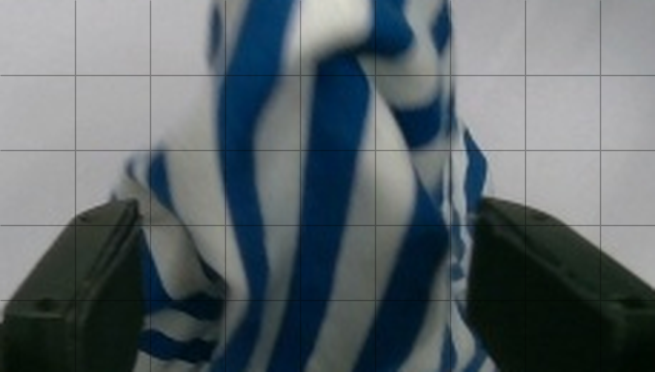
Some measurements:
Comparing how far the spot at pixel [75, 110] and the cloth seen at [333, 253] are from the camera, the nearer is the cloth seen at [333, 253].
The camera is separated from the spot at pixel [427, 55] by 4 inches.
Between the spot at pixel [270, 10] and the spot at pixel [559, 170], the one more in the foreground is the spot at pixel [270, 10].
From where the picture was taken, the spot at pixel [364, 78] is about 4 inches away.
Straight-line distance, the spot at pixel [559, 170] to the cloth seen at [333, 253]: 9 inches.
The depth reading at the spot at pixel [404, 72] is 4 inches.
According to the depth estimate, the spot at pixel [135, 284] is 4 inches from the camera.
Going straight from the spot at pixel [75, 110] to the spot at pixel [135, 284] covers 8 inches.
